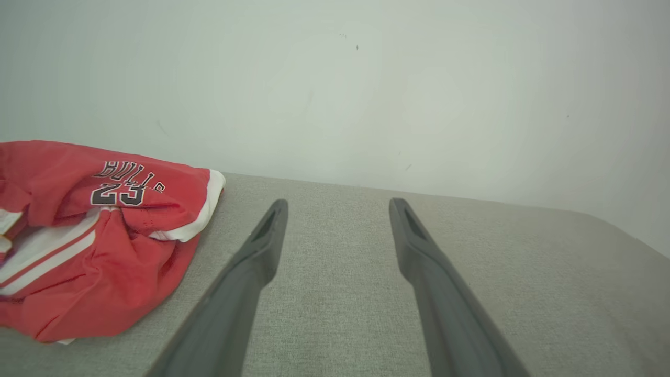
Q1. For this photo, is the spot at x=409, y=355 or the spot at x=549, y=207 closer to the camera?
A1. spot at x=409, y=355

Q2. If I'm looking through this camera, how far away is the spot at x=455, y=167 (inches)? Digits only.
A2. 26.0

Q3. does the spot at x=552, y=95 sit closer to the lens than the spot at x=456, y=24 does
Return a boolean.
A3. False

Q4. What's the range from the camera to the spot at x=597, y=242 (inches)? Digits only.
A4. 17.2

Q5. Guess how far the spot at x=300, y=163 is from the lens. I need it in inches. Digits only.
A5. 24.5

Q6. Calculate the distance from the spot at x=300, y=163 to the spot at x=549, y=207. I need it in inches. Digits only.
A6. 29.3

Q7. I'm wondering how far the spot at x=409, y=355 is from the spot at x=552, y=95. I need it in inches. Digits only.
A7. 28.4

